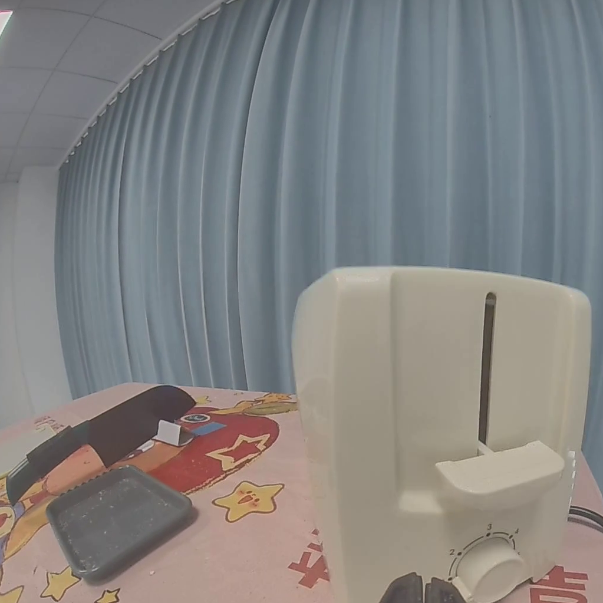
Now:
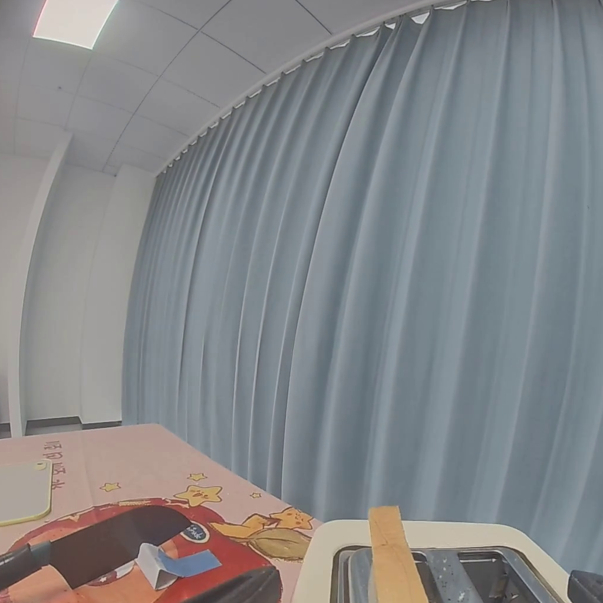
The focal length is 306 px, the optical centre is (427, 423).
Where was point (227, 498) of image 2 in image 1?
[215, 399]
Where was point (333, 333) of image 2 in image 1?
[272, 268]
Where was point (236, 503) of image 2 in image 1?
[224, 400]
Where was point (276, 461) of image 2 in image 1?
hidden
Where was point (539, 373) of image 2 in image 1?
[461, 263]
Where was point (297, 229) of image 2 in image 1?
[219, 180]
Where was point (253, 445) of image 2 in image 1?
hidden
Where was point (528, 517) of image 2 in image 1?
hidden
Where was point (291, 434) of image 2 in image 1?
[252, 370]
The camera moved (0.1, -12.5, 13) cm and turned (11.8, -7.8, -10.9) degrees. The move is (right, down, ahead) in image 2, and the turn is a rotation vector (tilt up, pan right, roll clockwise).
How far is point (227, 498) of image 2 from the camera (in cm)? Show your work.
Same point in image 1: (215, 399)
Lens distortion: too large to triangulate
Depth by eye ≈ 44.1 cm
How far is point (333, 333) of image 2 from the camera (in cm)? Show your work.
Same point in image 1: (272, 268)
Lens distortion: too large to triangulate
Depth by eye ≈ 104.8 cm
